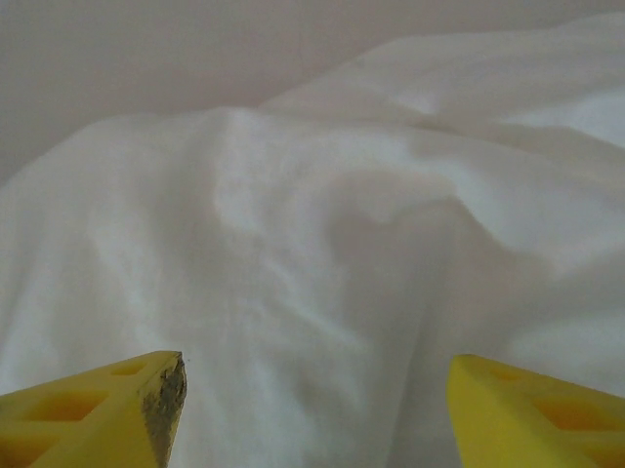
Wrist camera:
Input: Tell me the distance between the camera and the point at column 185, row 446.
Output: 132 millimetres.
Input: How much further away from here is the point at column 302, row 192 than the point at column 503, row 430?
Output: 78 millimetres.
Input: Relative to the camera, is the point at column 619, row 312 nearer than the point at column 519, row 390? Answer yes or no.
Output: No.
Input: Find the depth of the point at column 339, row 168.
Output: 146 millimetres.
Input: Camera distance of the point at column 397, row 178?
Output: 141 millimetres.
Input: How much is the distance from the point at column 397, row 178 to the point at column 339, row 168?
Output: 22 millimetres.
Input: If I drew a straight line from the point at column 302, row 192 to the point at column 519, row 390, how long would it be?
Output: 98 millimetres.
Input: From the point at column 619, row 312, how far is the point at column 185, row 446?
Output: 154 millimetres.
